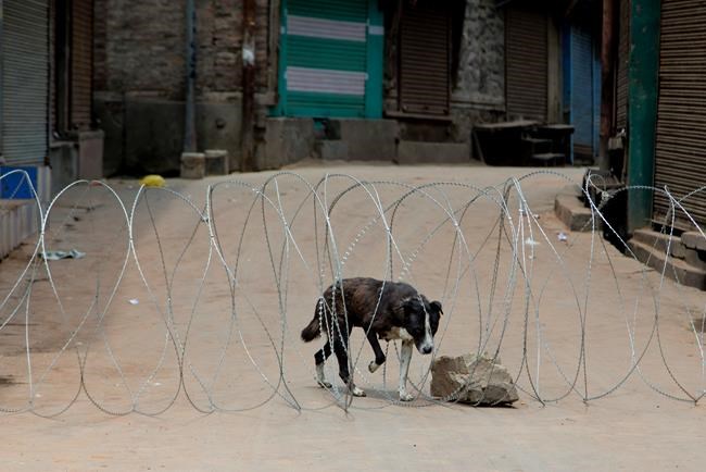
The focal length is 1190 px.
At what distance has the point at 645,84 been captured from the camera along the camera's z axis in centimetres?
1432

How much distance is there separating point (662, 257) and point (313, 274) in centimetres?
383

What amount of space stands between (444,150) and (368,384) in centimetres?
1685

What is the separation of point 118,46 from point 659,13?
37.2ft

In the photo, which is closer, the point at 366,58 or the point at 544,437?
the point at 544,437

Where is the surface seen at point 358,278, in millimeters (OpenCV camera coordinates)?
(42, 301, 8328)

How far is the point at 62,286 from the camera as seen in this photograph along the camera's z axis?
487 inches

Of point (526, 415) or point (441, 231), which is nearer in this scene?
point (526, 415)

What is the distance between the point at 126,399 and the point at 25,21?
10.5 m

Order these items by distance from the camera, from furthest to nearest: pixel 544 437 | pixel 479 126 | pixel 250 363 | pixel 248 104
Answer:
pixel 479 126 → pixel 248 104 → pixel 250 363 → pixel 544 437

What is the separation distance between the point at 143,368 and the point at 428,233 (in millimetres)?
6275

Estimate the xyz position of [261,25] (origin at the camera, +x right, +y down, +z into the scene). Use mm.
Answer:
(-1694, -3879, 21922)

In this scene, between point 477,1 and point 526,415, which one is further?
point 477,1

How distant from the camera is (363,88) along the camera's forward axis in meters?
23.8

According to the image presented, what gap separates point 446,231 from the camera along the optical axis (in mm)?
14953

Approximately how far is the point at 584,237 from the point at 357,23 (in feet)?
33.6

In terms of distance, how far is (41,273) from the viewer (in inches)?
513

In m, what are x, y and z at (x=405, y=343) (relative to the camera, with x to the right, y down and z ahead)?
(0.35, 0.72, 7.95)

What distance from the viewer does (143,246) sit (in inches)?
560

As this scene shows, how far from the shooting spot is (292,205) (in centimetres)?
1644

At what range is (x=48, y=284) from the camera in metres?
12.5

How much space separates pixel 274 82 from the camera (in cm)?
2222

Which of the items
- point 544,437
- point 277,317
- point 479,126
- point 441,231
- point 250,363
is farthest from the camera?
point 479,126
